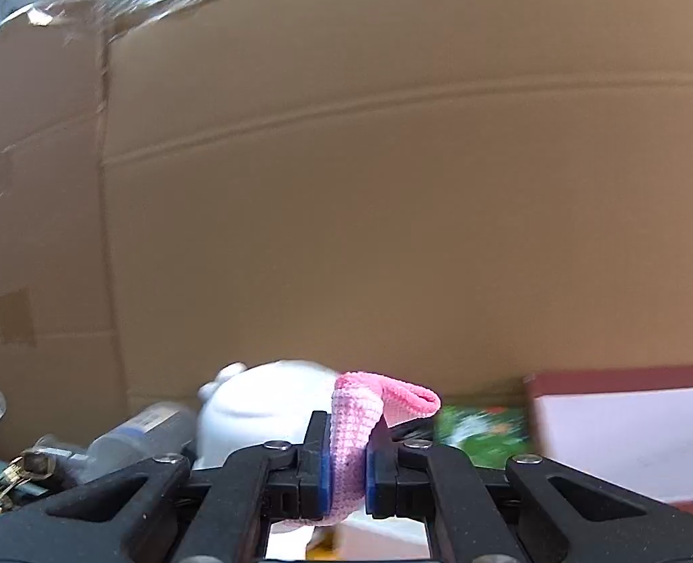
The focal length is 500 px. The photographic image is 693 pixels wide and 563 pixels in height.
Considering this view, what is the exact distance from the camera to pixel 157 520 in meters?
0.07

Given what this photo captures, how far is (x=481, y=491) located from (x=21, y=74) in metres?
0.62

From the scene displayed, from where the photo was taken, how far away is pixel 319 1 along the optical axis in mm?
362

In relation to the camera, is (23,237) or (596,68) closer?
(596,68)

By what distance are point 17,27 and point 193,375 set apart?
0.47 m

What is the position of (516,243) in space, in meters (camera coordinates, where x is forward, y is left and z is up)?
(0.334, -0.116, 0.027)

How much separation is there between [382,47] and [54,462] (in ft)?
1.16

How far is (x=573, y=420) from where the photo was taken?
1.066ft

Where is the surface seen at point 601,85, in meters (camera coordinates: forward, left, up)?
(0.305, -0.178, 0.140)

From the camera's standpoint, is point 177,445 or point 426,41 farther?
point 177,445

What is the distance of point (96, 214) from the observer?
0.44m

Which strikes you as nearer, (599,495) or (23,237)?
(599,495)

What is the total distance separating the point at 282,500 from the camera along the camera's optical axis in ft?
0.29

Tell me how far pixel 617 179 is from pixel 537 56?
0.336 feet

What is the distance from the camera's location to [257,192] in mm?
388

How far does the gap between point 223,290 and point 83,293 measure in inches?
6.64

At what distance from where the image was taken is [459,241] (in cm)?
34.5

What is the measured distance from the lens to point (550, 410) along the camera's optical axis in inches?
12.96

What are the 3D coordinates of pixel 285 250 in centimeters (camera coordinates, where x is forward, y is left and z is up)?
(38.5, 4.6, 2.4)

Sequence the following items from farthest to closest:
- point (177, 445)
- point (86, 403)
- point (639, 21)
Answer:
point (86, 403) > point (177, 445) > point (639, 21)

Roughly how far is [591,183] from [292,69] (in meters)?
0.24

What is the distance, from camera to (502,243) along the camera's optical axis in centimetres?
33.7

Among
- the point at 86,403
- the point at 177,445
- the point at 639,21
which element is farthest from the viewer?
the point at 86,403
